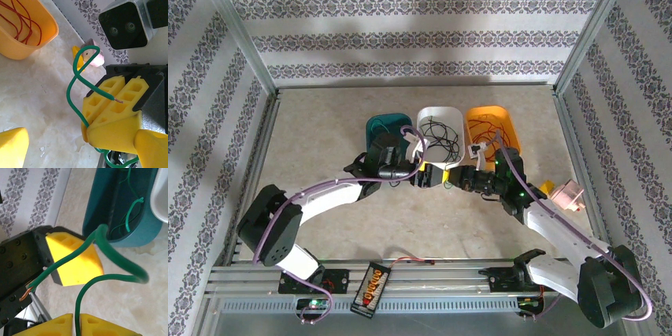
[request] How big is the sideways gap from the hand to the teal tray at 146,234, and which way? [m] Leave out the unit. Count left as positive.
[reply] -0.107
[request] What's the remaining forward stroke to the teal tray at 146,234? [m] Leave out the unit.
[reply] 0.160
